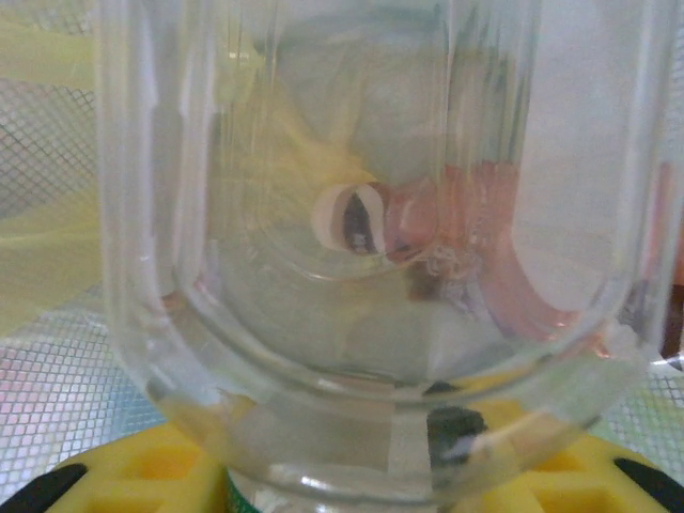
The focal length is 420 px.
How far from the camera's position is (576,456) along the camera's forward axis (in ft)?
0.204

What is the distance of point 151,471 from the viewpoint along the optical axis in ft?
0.202

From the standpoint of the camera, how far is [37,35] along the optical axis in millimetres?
108

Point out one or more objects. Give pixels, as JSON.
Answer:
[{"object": "clear plastic bottle", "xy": [363, 268]}]

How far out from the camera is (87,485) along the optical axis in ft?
0.184

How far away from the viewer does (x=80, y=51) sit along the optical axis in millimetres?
122

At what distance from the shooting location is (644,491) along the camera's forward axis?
55 mm

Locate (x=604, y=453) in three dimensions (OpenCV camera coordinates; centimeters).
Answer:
(4.1, 3.0, 6.4)

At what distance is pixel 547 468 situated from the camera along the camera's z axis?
6.1cm

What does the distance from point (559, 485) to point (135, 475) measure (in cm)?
5.9

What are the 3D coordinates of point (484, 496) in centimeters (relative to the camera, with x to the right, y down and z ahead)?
(1.9, 3.1, 5.4)

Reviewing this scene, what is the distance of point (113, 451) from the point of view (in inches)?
2.61
